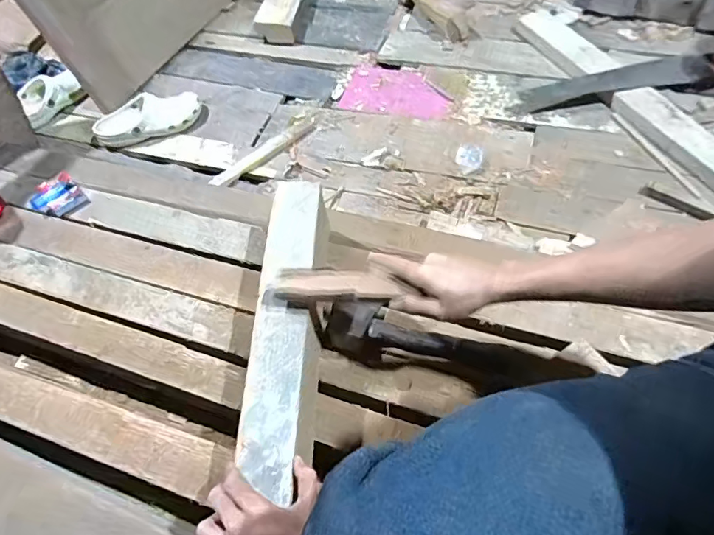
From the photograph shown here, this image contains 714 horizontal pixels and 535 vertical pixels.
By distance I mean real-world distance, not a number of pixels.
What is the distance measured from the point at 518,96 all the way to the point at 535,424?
1.16m

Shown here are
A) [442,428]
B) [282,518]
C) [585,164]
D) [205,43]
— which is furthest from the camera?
[205,43]

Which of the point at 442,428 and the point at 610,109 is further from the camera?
the point at 610,109

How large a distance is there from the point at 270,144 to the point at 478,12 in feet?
2.87

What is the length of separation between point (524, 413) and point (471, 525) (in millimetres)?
88

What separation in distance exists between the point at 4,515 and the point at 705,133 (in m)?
1.53

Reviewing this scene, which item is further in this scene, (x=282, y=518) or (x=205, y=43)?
(x=205, y=43)

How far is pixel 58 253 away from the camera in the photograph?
0.89 meters

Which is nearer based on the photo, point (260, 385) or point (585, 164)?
point (260, 385)

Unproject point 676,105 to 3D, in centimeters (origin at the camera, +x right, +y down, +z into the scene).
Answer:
(77.1, -39.1, 115.8)

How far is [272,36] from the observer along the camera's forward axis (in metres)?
1.51

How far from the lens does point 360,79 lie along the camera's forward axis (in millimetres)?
1385

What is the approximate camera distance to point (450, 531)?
0.717 feet

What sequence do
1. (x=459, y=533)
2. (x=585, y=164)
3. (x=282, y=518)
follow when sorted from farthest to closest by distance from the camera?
(x=585, y=164)
(x=282, y=518)
(x=459, y=533)

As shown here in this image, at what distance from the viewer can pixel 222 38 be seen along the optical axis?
159.5 cm

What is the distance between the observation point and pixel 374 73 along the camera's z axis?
1.40m

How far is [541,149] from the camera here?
45.13 inches

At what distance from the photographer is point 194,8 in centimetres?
159.3

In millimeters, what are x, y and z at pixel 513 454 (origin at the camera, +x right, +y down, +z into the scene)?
(83, 99, 255)

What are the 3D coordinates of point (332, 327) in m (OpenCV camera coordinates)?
(-0.039, 0.094, 0.749)

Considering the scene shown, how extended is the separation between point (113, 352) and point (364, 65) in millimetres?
1074

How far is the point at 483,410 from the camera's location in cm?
30.2

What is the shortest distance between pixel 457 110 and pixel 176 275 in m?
0.84
